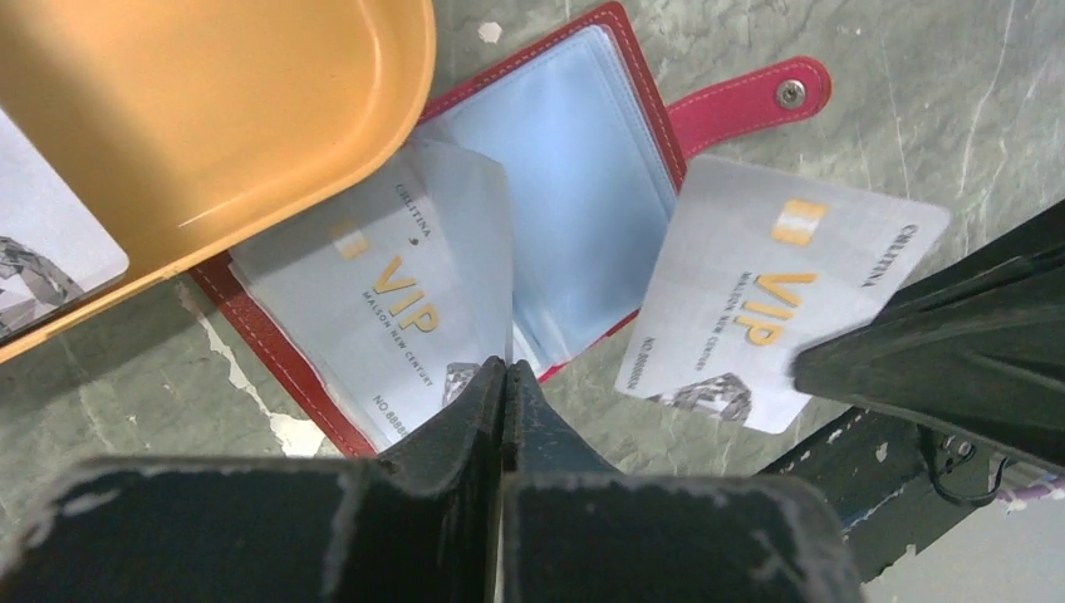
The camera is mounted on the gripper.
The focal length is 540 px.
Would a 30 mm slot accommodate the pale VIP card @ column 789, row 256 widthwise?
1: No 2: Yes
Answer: 1
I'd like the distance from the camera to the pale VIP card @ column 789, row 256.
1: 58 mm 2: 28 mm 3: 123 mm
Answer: 3
